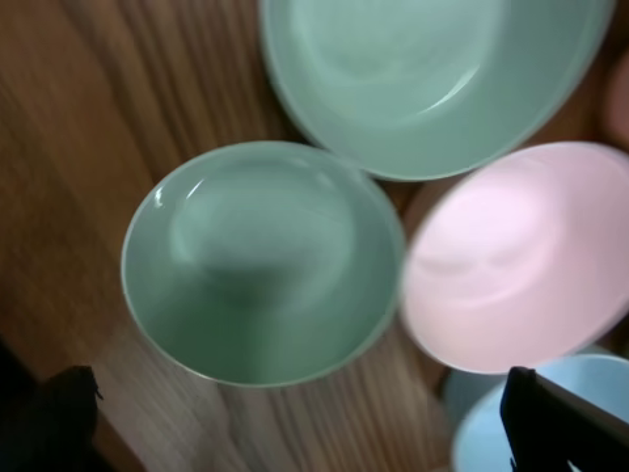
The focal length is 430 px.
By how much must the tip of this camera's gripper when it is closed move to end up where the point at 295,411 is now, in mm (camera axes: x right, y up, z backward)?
(-9, -82, -186)

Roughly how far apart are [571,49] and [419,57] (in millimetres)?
63

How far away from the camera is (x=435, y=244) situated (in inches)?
9.58

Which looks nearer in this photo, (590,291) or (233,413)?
(590,291)

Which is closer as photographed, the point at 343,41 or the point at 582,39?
the point at 582,39

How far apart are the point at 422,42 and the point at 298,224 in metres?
0.107

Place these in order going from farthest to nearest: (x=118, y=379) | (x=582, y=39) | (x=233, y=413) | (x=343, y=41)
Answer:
(x=233, y=413) > (x=118, y=379) > (x=343, y=41) > (x=582, y=39)

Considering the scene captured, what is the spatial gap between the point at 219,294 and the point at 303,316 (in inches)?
1.91

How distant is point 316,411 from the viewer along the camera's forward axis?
0.931 ft

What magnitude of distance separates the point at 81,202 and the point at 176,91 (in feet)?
0.241

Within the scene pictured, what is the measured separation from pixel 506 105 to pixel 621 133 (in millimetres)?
79

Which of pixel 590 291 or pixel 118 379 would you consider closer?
pixel 590 291

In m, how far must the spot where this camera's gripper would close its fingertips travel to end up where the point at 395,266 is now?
0.105

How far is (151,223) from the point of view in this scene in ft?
0.692

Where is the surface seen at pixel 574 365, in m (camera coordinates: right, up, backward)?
(0.171, -0.085, -0.282)

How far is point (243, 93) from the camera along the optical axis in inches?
7.75

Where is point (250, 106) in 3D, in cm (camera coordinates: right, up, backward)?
(-3.0, 6.1, -20.0)

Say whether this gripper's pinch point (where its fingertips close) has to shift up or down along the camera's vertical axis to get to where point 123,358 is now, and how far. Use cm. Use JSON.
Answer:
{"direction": "down", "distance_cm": 3.8}

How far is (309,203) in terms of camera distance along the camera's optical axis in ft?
0.733

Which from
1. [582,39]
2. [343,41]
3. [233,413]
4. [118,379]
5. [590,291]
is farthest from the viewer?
[233,413]

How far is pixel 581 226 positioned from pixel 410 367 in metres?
0.131

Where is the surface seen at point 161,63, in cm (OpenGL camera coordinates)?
(-6.8, 7.7, -18.7)

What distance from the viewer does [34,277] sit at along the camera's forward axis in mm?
219

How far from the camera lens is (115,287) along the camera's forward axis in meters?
0.227

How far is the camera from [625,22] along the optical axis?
0.208 m

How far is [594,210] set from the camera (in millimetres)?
219

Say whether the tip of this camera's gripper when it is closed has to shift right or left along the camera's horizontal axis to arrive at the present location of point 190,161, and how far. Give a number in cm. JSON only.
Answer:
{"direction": "left", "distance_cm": 5.6}
